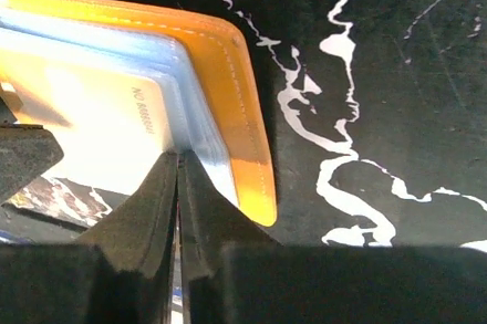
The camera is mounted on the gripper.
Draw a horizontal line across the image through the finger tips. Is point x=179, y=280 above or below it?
below
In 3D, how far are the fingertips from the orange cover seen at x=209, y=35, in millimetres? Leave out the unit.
58
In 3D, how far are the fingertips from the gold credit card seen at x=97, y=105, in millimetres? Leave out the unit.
33
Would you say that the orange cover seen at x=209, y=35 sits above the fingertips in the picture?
yes
